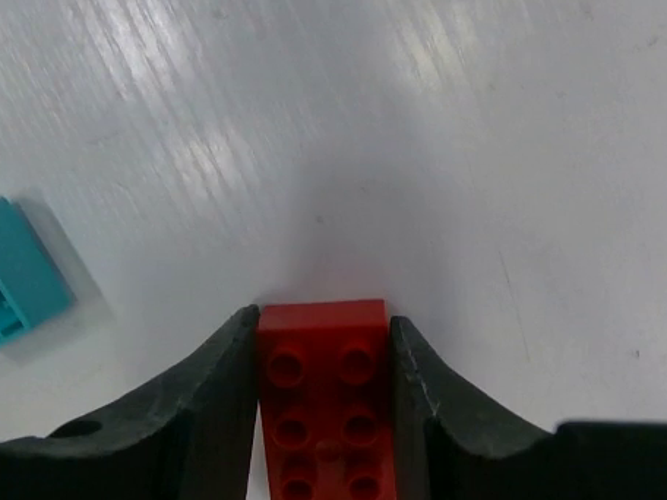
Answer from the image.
depth from camera for pixel (641,355)
A. 14.3 centimetres B. 29.9 centimetres
A
Tell me the distance from the viewpoint to pixel (296,480).
A. 23.5 centimetres B. 13.7 centimetres
B
what is distance of pixel (378,301) to the camera
A. 14.0 centimetres B. 44.4 centimetres C. 24.9 centimetres D. 79.0 centimetres
A
camera to pixel (107,127) distance pls
A. 13.6 centimetres B. 31.7 centimetres C. 20.7 centimetres
A
What's the depth of pixel (487,224) in this frame?
A. 8.2 centimetres B. 13.7 centimetres
B
How far back from the lens is pixel (414,317)?
A. 14.3 centimetres B. 33.0 centimetres C. 21.7 centimetres D. 50.1 centimetres
A
the depth at pixel (0,222)?
A. 13.6 centimetres B. 19.7 centimetres C. 28.7 centimetres
A
What's the 3D distance pixel (378,301) to pixel (414,317)?
1.1 centimetres.
